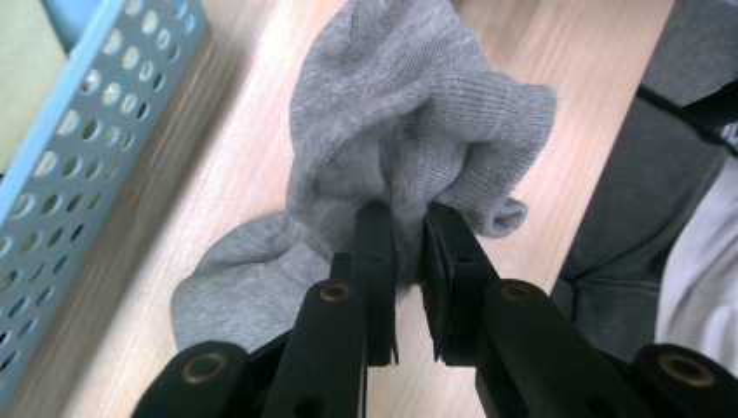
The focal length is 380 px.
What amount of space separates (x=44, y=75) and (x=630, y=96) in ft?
1.057

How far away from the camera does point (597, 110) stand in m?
0.238

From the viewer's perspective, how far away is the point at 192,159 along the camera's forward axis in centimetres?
19.3

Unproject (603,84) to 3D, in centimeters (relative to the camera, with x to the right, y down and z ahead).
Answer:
(14.9, -7.9, 23.8)

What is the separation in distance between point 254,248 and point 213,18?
119mm

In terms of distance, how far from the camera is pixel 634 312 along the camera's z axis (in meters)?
0.352

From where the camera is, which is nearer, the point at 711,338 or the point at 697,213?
the point at 711,338

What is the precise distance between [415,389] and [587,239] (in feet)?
0.807

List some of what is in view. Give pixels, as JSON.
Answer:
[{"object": "plain grey ribbed-knit sock", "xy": [409, 112]}]

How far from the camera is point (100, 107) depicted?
13.3 centimetres

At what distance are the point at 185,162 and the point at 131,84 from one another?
5.3 centimetres

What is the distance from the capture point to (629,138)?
34.6cm

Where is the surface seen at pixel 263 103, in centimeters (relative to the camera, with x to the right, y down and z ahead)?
(-5.6, -5.6, 19.9)

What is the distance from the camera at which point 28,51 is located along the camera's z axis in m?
0.167

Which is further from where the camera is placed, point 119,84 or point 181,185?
point 181,185

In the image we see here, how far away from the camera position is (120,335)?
19.0 cm

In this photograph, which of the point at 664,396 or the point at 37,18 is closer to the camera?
the point at 664,396

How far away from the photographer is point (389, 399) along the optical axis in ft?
0.720
